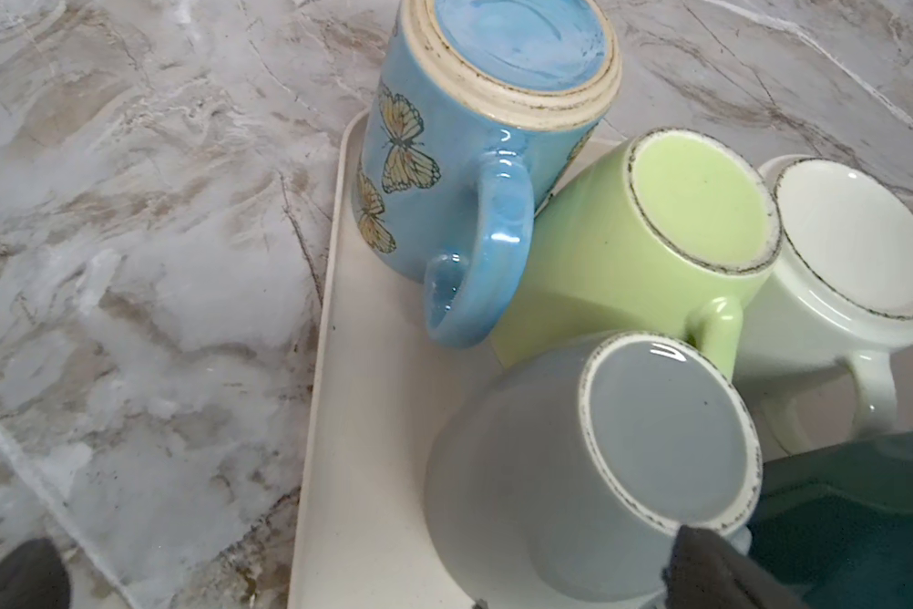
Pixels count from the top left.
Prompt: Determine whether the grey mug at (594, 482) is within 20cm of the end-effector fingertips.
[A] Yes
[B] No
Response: [A]

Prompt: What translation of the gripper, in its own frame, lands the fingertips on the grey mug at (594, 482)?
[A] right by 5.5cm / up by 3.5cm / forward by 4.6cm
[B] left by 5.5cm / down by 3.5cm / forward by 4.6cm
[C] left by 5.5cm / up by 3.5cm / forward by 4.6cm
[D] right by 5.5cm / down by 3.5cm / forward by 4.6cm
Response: [D]

